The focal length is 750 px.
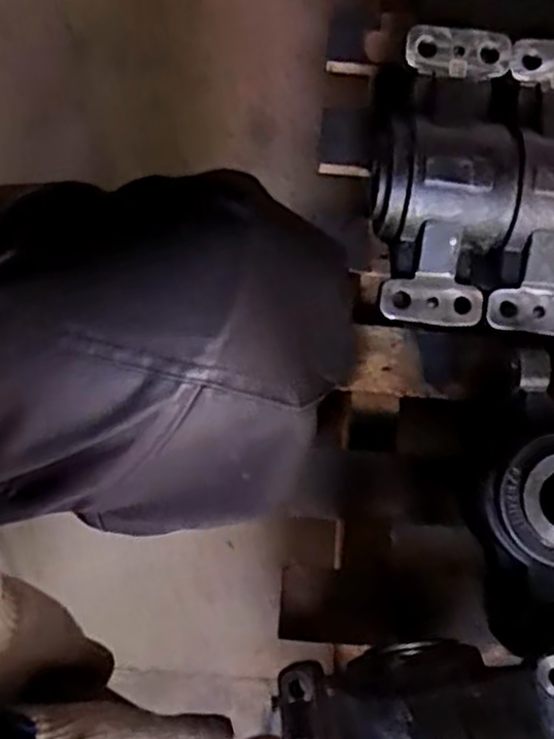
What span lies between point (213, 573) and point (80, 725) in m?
0.282

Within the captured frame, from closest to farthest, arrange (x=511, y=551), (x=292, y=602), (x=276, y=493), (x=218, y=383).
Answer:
(x=218, y=383), (x=276, y=493), (x=511, y=551), (x=292, y=602)

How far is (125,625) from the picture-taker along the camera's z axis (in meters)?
0.738

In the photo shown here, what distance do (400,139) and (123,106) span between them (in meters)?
0.432

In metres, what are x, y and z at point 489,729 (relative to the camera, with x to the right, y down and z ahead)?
(0.142, 0.240, 0.503)

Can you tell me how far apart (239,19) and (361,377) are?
466 mm

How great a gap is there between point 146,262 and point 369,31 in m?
0.546

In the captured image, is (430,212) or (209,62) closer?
(430,212)

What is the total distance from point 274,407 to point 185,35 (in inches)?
28.14

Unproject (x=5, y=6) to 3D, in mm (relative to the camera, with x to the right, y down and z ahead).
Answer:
(-323, -432, 890)

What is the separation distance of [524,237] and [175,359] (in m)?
0.416

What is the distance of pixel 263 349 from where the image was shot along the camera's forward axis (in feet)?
0.937

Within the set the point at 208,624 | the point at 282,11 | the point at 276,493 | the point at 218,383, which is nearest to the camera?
the point at 218,383

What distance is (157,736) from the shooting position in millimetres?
484

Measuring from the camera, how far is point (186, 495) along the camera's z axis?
34.3 centimetres

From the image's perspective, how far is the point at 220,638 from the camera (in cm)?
73.5

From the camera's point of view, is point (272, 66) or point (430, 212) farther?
point (272, 66)

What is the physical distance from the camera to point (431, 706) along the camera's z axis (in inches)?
19.73

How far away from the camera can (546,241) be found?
1.965 ft

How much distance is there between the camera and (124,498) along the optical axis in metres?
0.365

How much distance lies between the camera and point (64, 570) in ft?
2.415

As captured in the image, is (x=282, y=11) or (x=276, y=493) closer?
(x=276, y=493)

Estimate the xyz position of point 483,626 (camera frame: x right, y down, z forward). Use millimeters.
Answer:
(178, 220, 647)
